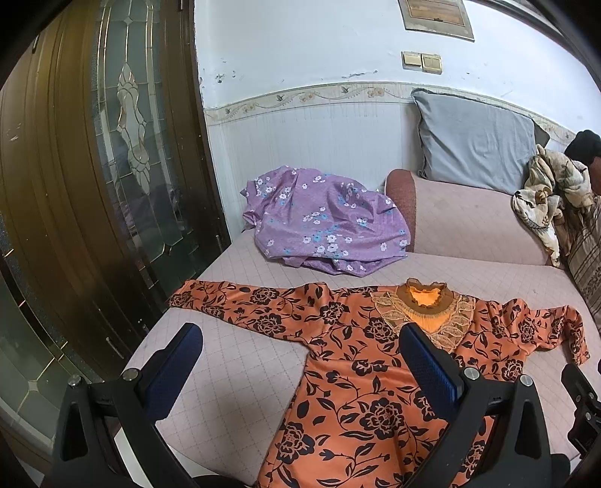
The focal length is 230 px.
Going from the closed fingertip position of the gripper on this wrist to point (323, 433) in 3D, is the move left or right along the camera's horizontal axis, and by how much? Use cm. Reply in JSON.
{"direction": "right", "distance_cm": 3.6}

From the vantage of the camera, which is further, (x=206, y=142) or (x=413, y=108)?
(x=206, y=142)

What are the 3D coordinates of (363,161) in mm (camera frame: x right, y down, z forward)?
(278, -420, 917)

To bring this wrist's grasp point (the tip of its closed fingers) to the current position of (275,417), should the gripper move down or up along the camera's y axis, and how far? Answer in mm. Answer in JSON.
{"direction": "down", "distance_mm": 225}

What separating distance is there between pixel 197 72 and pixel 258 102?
0.378m

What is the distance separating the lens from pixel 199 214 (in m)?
1.072

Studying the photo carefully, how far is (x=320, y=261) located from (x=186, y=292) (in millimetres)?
401

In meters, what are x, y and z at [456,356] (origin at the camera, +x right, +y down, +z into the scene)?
(0.307, 0.192, 0.345)

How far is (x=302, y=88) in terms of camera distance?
2.697ft

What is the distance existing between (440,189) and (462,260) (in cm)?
25.9

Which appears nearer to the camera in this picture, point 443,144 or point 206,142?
point 443,144

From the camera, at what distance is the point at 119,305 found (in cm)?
66.5

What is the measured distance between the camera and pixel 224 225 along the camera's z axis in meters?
1.224

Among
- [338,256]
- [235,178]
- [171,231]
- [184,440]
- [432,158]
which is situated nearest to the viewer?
[184,440]

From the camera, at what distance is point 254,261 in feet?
2.374

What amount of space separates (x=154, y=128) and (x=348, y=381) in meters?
1.078

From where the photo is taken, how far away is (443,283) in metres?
0.515

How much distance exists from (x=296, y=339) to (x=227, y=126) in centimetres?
109.4

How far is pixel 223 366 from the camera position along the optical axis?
0.400 metres

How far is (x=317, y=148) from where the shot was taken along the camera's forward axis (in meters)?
0.954

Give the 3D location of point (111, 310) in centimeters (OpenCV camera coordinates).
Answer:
(-69.6, 19.5, 62.7)

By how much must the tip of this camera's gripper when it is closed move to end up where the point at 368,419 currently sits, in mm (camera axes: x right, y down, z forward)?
(107, 216, 152)

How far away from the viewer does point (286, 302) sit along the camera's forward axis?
54.0 cm

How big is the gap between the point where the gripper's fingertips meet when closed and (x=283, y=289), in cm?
46.0

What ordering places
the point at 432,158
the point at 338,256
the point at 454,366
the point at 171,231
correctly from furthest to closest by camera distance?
the point at 171,231 → the point at 432,158 → the point at 338,256 → the point at 454,366

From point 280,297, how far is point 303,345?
0.160 m
